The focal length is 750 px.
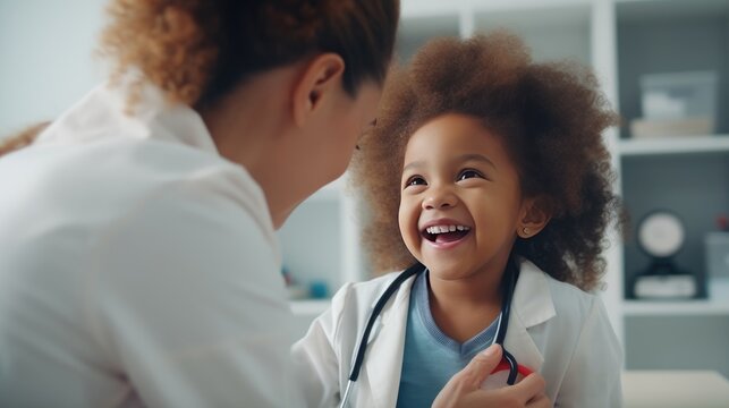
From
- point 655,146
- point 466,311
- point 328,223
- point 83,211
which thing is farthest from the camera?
point 328,223

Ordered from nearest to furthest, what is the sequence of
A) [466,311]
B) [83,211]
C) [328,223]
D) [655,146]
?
[83,211]
[466,311]
[655,146]
[328,223]

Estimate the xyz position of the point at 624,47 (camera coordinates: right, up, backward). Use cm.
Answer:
(83, 50, -239)

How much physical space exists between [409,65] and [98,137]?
1.85 ft

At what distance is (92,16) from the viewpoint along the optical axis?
9.07 feet

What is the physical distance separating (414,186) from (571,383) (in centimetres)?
31

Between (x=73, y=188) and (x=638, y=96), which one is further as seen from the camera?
(x=638, y=96)

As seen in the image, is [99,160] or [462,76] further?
[462,76]

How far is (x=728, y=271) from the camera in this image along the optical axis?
6.86 ft

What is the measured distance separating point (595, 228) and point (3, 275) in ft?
2.61

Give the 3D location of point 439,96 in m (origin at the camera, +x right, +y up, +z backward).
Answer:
(0.10, 0.14, -1.00)

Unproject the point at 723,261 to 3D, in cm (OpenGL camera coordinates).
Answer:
(101, -16, -210)

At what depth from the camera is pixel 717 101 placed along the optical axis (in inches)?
86.8

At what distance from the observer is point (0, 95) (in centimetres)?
278

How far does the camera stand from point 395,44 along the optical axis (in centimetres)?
76

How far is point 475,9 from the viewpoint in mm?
2129

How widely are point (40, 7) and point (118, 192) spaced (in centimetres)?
258

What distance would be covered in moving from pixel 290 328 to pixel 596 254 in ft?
1.94

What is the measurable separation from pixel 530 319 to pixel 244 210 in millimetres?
455

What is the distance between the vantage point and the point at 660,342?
2385 mm

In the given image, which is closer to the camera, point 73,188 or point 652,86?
point 73,188

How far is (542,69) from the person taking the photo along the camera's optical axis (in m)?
1.03

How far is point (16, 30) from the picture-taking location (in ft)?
9.11
